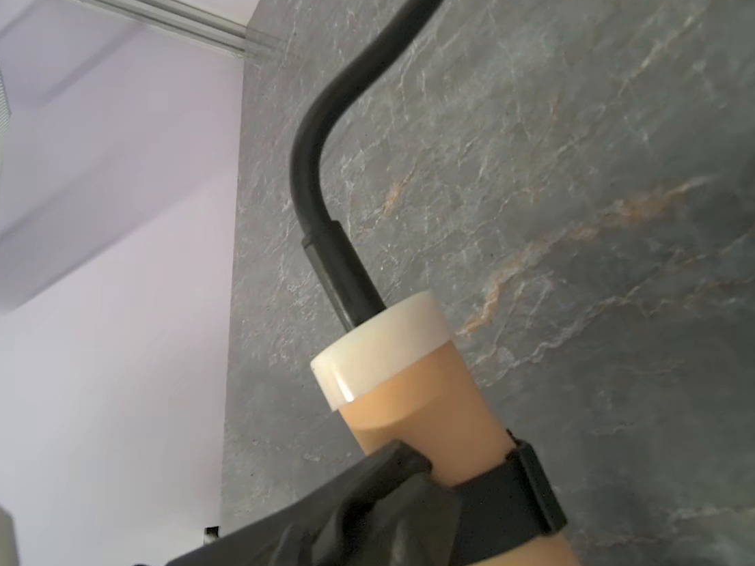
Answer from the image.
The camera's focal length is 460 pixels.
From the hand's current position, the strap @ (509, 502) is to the right.
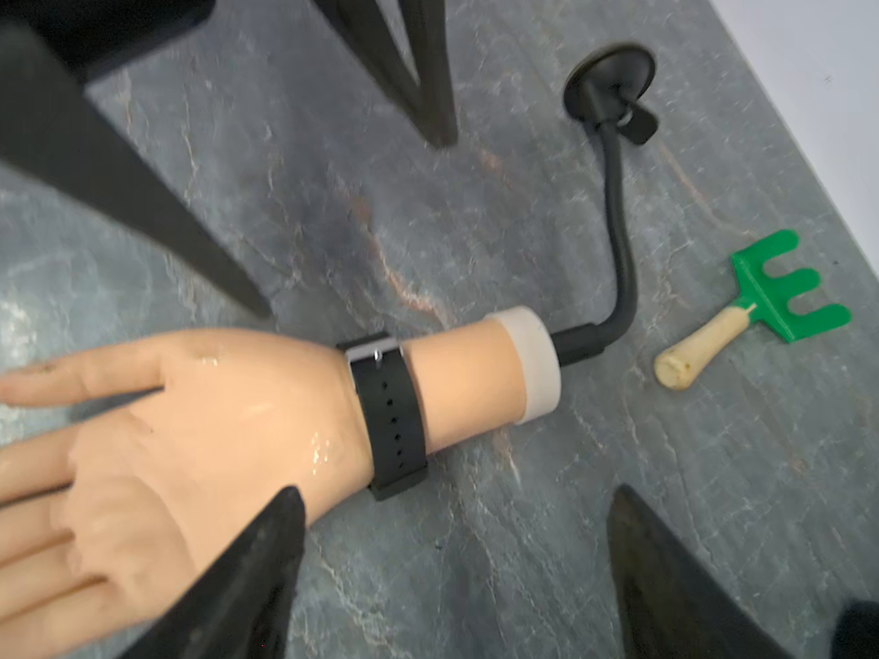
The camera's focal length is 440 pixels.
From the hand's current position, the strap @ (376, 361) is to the left.
